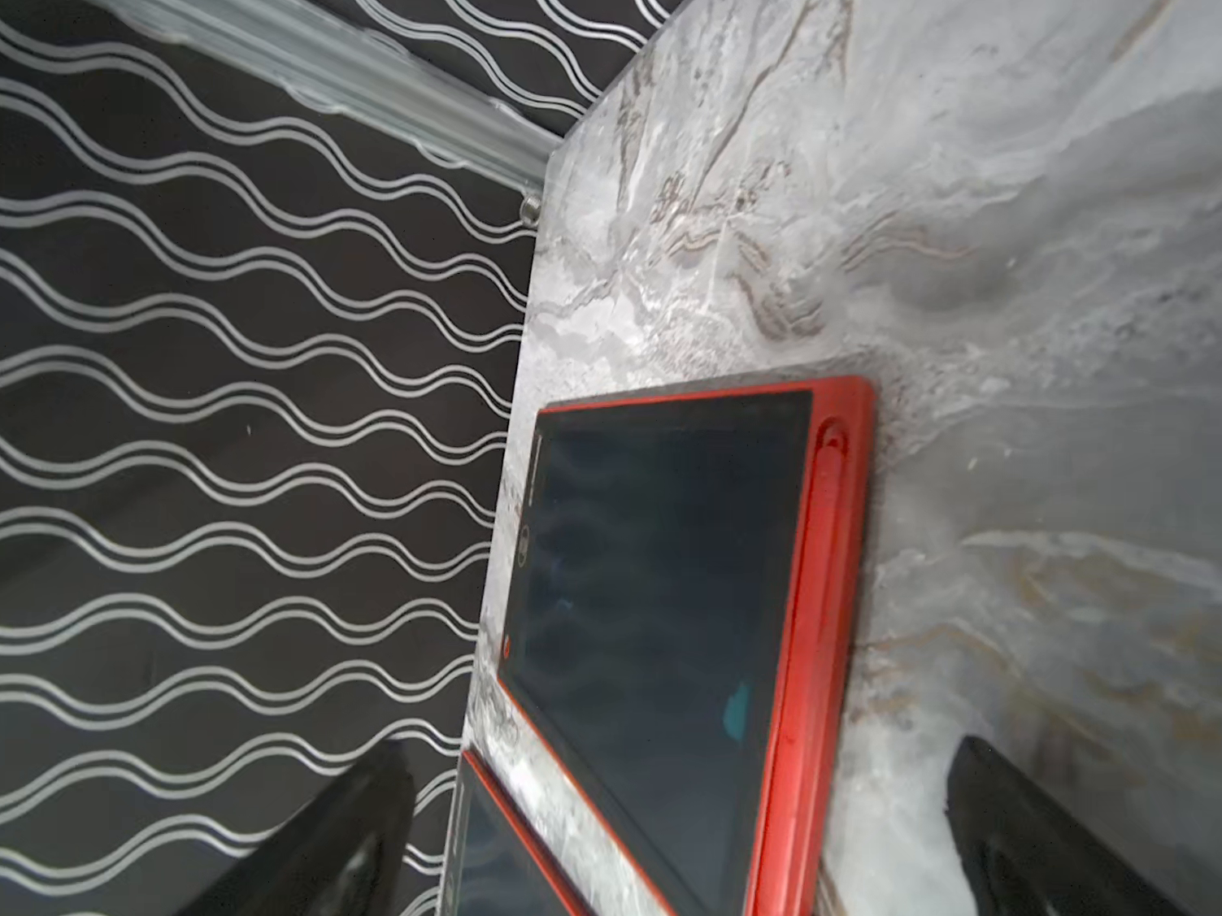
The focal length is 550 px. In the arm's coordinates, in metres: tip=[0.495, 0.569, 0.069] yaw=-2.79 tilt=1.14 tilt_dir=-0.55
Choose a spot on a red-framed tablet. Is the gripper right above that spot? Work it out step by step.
Red-framed tablet: at (693, 501)
Spot straight below the gripper: (860, 753)
Error right in the image ≈ -0.053 m
Error up in the image ≈ 0.065 m
Image right, in the arm's axes = (cos(yaw), sin(yaw)) = (cos(-2.79), sin(-2.79)) = (-0.939, -0.344)
Image up, in the arm's axes = (-sin(yaw), cos(yaw)) = (0.344, -0.939)
Move = error right × image right + error up × image up = -0.053 × (-0.939, -0.344) + 0.065 × (0.344, -0.939) = (0.072, -0.043) m
New position = tip + move = (0.495, 0.569) + (0.072, -0.043) = (0.567, 0.526) m
Distance to move = √(0.072² + (-0.043)²) = 0.084 m
Lined up (within 0.02 m)? 0.084 ≥ 0.02, so no
